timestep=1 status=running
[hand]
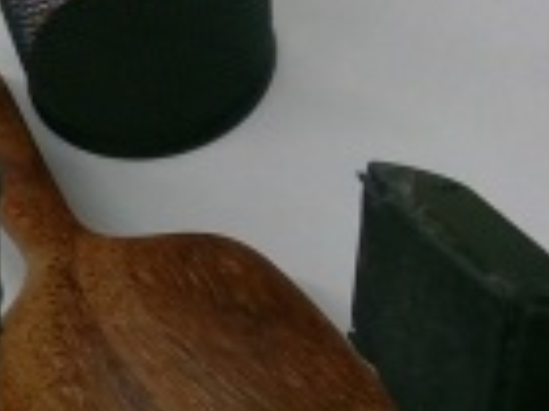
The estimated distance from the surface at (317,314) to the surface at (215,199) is 0.071 metres.
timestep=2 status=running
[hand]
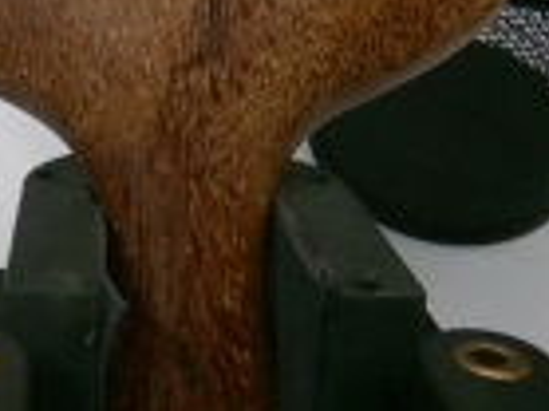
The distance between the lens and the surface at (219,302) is 0.085 metres.
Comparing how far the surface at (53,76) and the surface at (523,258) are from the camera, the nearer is the surface at (53,76).
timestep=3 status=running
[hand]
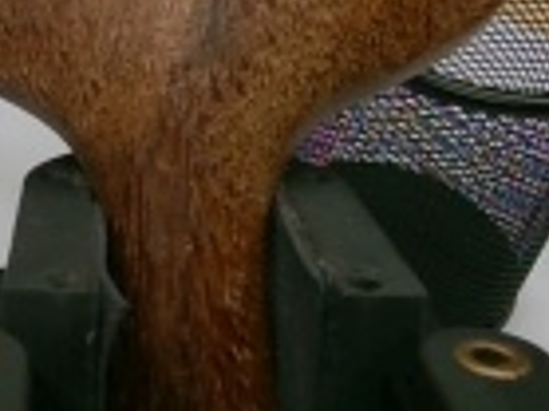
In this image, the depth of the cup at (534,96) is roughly 0.200 metres.
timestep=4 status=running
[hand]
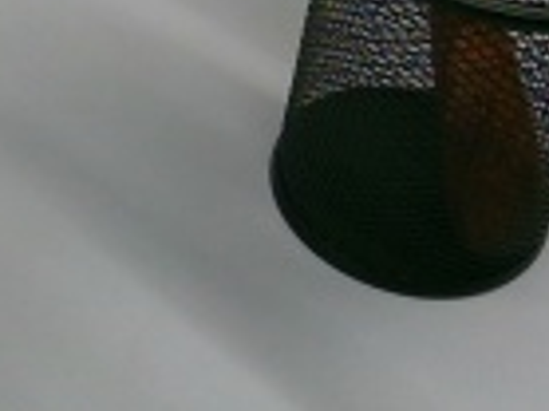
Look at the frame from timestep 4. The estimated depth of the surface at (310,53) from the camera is 0.228 metres.
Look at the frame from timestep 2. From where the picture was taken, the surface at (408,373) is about 0.074 metres away.
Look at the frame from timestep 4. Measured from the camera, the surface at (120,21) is 0.314 metres away.
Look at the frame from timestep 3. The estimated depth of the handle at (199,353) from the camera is 0.081 metres.
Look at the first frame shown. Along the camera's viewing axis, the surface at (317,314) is 0.191 metres out.
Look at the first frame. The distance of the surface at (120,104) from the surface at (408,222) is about 0.166 metres.
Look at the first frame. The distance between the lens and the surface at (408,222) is 0.093 metres.
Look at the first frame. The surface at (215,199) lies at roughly 0.252 metres from the camera.
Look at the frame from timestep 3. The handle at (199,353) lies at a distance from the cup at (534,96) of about 0.139 metres.
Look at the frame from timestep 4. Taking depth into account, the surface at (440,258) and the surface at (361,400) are 0.044 metres apart.
